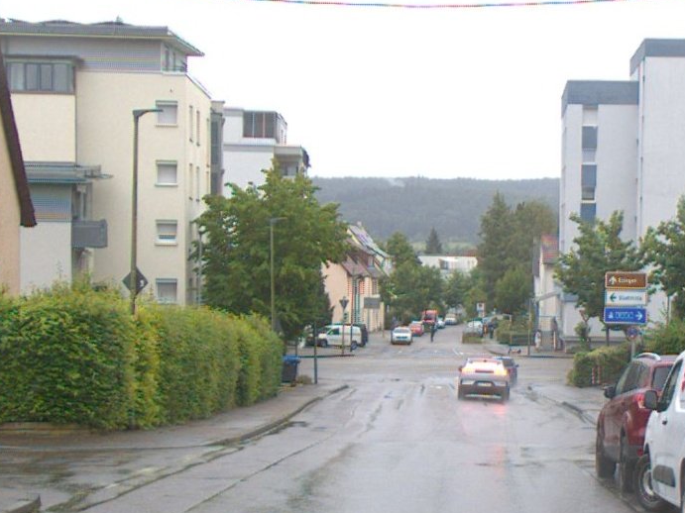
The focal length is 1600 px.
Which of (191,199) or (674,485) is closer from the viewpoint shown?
(674,485)

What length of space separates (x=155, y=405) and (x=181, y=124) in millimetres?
45925

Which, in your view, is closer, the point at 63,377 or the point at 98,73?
the point at 63,377

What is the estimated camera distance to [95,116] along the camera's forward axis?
257 feet

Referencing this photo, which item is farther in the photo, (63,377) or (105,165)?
(105,165)

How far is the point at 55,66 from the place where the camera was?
7684 cm

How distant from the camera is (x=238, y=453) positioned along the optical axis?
26986mm

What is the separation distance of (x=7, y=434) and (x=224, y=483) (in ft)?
32.6

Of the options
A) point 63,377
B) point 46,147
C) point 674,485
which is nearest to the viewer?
point 674,485

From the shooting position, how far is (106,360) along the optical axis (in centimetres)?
3020

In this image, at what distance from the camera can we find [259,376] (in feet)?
161

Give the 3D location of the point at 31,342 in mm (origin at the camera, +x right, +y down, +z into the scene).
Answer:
(-5577, 1491, 29315)

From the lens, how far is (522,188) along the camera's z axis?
5155 cm

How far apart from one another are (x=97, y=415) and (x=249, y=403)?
58.7 ft

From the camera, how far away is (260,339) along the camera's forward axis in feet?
157

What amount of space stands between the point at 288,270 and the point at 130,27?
1352cm

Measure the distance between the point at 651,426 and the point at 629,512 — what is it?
3545 mm

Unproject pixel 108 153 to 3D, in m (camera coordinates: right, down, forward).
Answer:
(-11.14, -4.62, 78.32)

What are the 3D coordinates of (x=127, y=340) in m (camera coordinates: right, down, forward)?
(-4.16, 1.56, 31.54)

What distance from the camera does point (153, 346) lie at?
33.3m

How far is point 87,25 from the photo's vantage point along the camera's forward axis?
78.6 m

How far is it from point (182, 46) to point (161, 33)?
260cm

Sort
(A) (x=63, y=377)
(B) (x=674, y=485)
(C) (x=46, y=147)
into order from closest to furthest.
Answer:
(B) (x=674, y=485) → (A) (x=63, y=377) → (C) (x=46, y=147)
